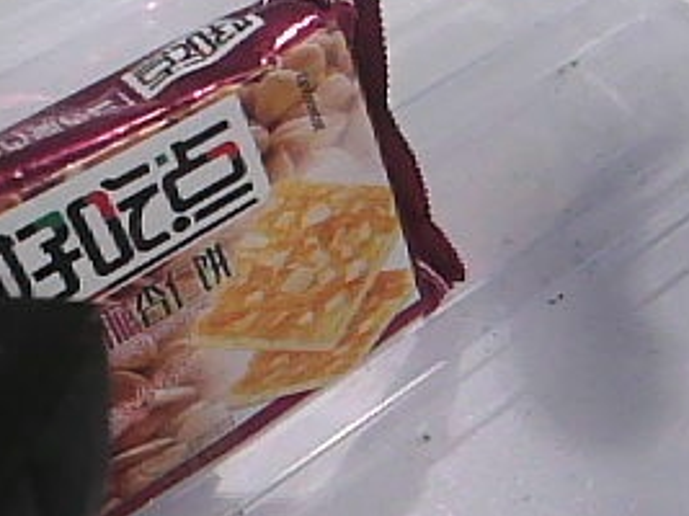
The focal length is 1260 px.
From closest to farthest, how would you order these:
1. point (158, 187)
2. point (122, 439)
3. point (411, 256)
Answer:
point (158, 187) → point (122, 439) → point (411, 256)

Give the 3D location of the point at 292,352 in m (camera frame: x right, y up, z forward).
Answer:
(-0.015, -0.027, 0.385)

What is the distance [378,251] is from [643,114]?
0.484ft

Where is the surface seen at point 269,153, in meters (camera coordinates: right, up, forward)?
(-0.020, 0.028, 0.342)

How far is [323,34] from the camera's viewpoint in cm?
33.6

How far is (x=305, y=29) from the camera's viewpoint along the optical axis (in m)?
0.335

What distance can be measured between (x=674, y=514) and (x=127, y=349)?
0.168 metres

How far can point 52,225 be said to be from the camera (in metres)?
0.317

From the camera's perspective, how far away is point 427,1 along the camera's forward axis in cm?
51.9

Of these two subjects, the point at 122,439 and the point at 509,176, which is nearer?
the point at 122,439

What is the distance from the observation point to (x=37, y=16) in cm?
52.9

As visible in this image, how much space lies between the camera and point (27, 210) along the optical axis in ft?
1.022

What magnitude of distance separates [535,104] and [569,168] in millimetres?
34

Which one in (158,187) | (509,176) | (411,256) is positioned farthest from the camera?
(509,176)

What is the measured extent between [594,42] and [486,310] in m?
0.134

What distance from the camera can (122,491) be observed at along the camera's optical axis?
0.374m

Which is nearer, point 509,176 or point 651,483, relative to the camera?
point 651,483

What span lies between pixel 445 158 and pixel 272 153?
139mm

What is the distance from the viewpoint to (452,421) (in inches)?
16.05

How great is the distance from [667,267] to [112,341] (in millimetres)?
194

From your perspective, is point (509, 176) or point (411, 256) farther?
point (509, 176)

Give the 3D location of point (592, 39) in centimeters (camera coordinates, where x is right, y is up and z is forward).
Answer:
(10.0, 8.7, 49.8)

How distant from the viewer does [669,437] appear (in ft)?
1.301
